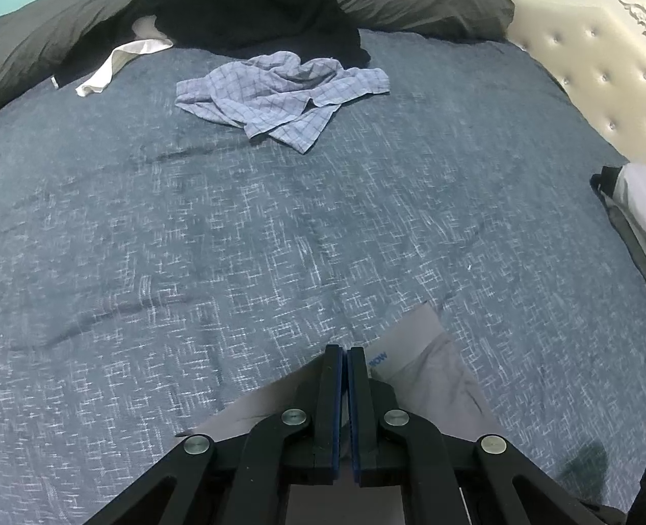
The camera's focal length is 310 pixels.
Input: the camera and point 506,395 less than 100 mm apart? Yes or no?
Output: No
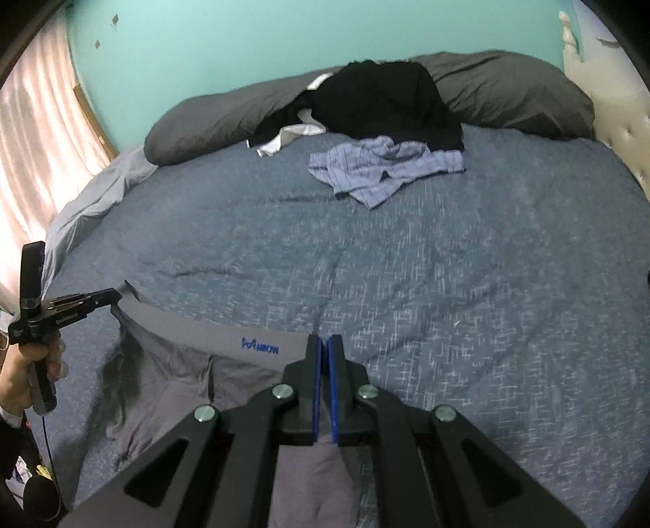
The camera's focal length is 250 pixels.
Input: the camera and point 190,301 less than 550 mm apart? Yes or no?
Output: Yes
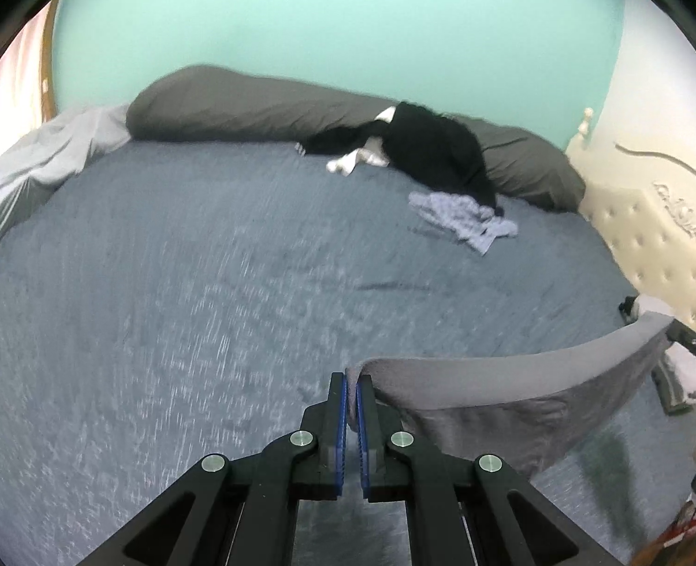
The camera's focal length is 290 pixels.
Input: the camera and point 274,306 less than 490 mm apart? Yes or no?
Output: Yes
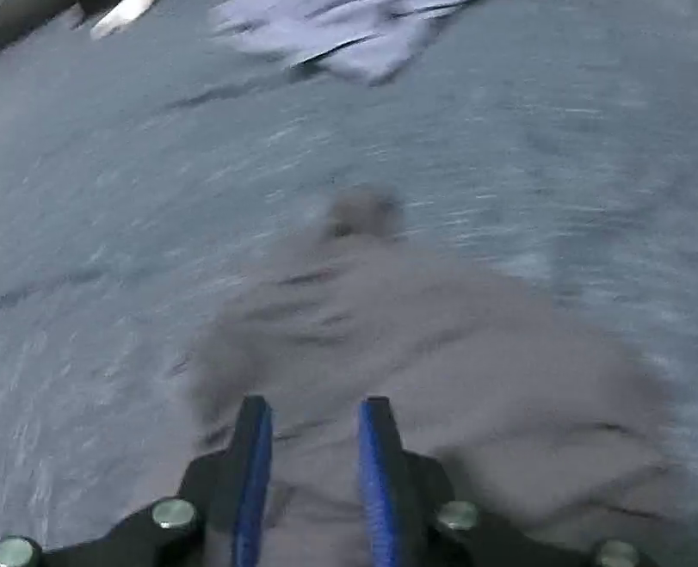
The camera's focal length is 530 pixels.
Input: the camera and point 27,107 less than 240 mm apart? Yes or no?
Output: No
